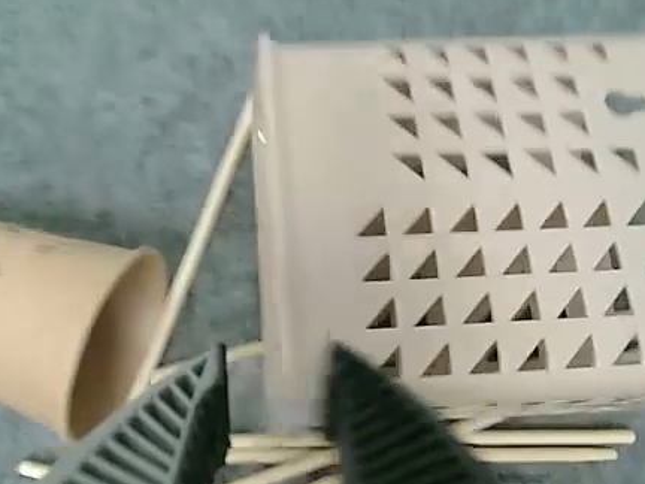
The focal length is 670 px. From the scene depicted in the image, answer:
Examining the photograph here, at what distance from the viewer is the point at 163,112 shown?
0.300 metres

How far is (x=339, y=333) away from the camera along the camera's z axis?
147mm

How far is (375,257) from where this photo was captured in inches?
6.09

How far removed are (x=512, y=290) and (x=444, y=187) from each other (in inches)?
1.16

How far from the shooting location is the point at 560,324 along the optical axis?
5.93 inches

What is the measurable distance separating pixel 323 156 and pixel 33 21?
7.89 inches

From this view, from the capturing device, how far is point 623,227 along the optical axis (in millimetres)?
160

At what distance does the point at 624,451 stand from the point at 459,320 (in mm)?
155

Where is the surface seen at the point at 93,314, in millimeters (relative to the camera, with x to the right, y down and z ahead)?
(-71, 23, 207)

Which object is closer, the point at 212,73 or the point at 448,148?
the point at 448,148

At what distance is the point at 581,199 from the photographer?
0.162 meters

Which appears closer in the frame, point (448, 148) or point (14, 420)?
point (448, 148)

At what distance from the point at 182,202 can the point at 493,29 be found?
0.517 feet

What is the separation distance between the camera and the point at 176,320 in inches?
10.73

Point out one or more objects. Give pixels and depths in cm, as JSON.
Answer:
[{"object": "leaning chopstick", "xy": [209, 212], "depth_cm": 28.9}, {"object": "tipped cup", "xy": [0, 309], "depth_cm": 21.1}]

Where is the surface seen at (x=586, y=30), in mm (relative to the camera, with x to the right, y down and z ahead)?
(118, -94, 313)

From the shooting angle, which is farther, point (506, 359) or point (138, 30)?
point (138, 30)

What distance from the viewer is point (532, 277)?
0.154 metres
